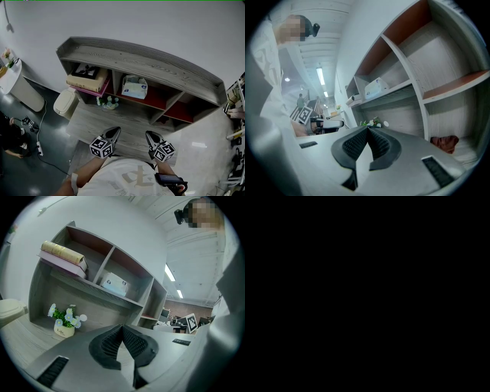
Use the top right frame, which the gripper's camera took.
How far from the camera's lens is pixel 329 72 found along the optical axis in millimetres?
2060

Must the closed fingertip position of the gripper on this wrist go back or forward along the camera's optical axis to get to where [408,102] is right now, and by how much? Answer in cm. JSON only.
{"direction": "forward", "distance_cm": 15.9}

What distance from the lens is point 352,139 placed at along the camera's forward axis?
0.060 metres

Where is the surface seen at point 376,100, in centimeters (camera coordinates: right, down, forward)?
(6.6, 2.8, 44.8)

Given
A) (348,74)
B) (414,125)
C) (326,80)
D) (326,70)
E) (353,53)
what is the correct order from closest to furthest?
1. (414,125)
2. (353,53)
3. (348,74)
4. (326,70)
5. (326,80)

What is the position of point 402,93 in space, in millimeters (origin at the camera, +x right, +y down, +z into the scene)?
(180, -16, 276)

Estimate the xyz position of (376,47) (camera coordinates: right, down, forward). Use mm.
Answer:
(42, -231, 218)

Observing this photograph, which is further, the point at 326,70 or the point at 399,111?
the point at 326,70

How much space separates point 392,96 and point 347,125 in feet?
8.037

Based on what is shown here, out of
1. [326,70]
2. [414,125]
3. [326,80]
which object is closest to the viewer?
[414,125]

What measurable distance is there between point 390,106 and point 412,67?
0.255 m

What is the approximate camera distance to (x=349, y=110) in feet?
4.406

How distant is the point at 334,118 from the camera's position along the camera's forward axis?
135.1 centimetres

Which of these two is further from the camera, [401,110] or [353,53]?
[353,53]

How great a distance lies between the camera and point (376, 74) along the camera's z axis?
0.397 meters

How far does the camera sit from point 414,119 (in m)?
0.249

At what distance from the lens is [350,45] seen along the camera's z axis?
2.039 feet

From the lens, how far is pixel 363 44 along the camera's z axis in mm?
430

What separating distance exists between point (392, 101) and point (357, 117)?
46.1 centimetres

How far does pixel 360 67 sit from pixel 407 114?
397 mm

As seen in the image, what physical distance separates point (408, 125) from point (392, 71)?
1.077ft

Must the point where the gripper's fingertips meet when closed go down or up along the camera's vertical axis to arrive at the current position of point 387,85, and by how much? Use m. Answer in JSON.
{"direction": "up", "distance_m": 0.116}

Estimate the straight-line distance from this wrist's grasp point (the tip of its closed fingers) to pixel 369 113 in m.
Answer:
0.494

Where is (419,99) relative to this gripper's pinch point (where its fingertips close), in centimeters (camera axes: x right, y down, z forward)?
(15.1, -4.6, 2.1)

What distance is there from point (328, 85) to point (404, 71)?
3471mm

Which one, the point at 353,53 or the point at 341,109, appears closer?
the point at 353,53

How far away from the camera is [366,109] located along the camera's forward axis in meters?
0.613
